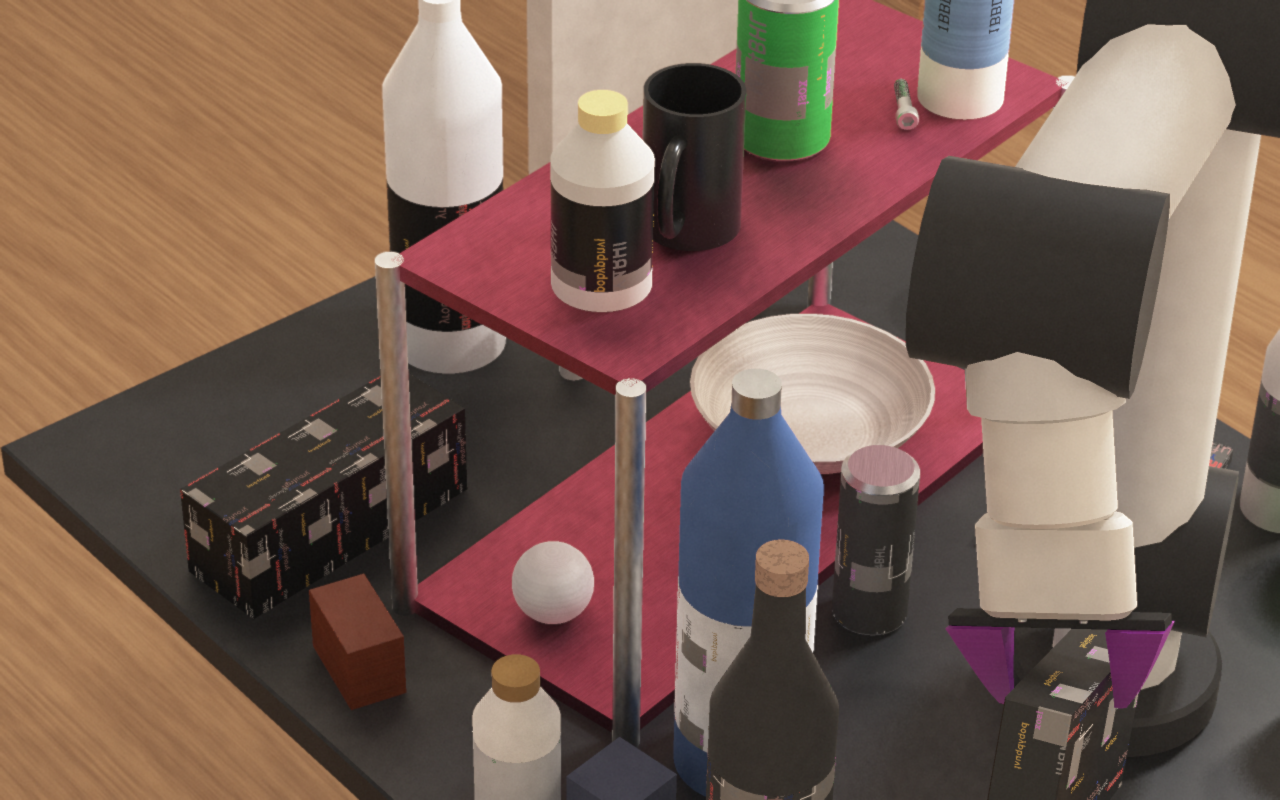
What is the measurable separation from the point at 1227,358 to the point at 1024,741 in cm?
200.8

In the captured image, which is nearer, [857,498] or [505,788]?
[505,788]

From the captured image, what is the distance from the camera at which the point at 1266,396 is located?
2109 millimetres

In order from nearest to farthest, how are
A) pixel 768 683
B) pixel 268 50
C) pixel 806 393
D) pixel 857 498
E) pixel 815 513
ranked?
pixel 768 683 < pixel 815 513 < pixel 857 498 < pixel 806 393 < pixel 268 50

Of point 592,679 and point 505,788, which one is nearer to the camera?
point 505,788

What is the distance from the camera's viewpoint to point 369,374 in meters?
2.30

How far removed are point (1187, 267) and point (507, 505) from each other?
632mm

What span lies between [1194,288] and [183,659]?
61.31 inches

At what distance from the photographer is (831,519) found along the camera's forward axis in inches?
84.58

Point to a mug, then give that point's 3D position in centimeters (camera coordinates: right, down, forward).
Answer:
(695, 154), at (3.5, -15.5, 187.2)

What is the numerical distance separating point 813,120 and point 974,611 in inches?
18.56

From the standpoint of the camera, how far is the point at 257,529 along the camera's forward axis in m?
2.03

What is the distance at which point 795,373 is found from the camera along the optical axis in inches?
89.27

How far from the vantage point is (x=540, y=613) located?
2027 mm

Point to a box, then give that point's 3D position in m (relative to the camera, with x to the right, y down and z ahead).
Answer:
(1063, 727), at (0.218, 0.168, 1.526)

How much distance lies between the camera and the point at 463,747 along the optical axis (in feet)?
6.48

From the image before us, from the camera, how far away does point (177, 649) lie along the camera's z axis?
10.000 feet

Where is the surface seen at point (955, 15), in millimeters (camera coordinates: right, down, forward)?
(213, -259, 2001)

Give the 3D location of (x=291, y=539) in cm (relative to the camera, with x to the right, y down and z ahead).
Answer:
(-24.2, 9.7, 206.3)
